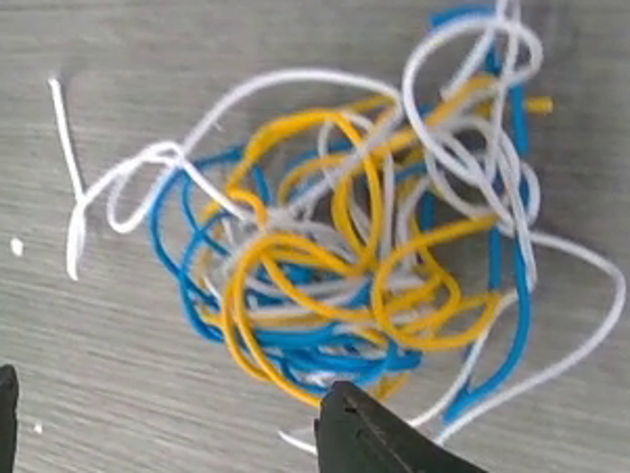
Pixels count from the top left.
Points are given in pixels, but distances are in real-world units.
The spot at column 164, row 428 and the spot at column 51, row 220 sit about 7 cm from each other.
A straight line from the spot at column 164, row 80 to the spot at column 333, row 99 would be 5 cm long.
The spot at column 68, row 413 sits 25 cm from the camera.
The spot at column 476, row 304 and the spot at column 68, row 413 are 14 cm apart.
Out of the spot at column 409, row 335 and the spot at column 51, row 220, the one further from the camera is the spot at column 51, row 220.
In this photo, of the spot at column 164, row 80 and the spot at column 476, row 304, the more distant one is the spot at column 164, row 80.
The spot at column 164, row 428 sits 24 cm from the camera.
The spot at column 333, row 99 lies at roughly 20 cm from the camera.
